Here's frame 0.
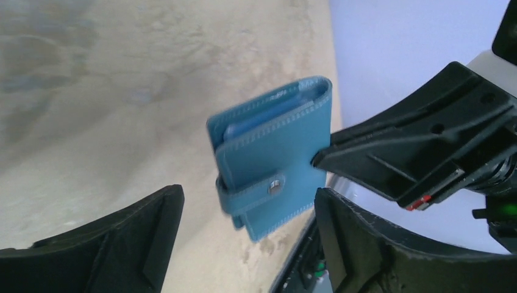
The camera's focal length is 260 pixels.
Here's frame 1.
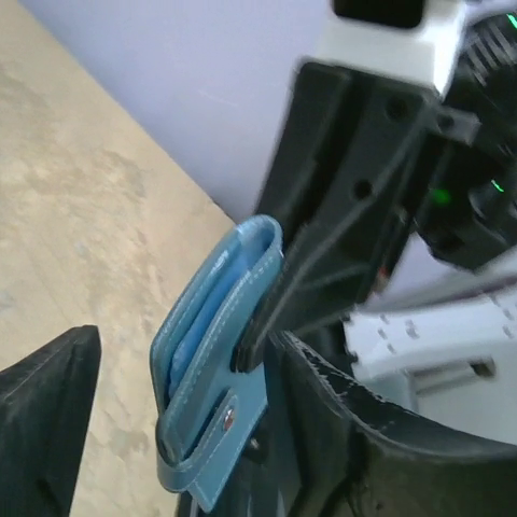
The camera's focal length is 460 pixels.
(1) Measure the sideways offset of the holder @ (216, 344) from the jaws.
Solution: right by 1.1cm
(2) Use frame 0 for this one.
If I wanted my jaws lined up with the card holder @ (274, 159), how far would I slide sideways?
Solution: right by 1.5cm
